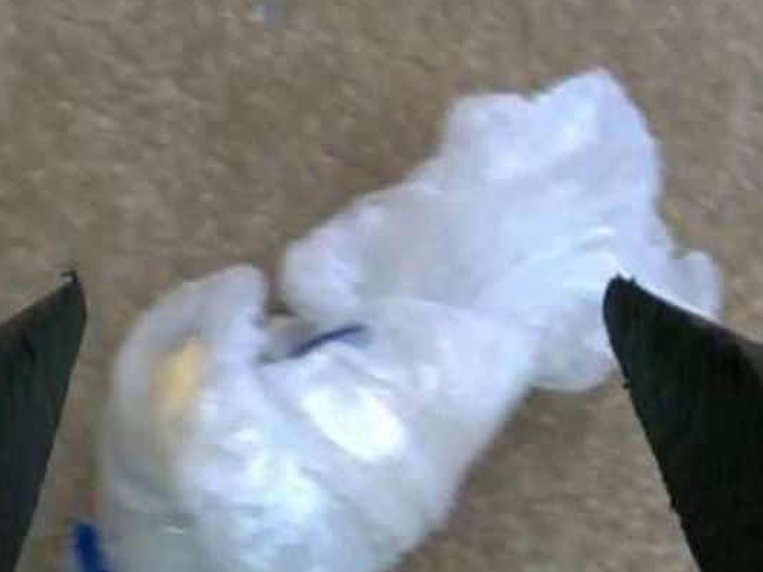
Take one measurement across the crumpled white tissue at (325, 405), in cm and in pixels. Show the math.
Physical span ≈ 14.3 cm
Opposite edges: (105, 551), (659, 185)
Span in pixels = √((659 - 105)² + (551 - 185)²) = 664 px
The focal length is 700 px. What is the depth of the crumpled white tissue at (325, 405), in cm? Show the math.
Depth = focal length × physical span / span in pixels = 700 × 14.3 / 664 = 15.1 cm
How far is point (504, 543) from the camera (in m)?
0.171
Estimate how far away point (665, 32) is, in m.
0.204
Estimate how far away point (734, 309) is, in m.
0.184
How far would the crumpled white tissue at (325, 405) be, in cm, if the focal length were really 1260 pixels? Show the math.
Depth = focal length × physical span / span in pixels = 1260 × 14.3 / 664 = 27.1 cm
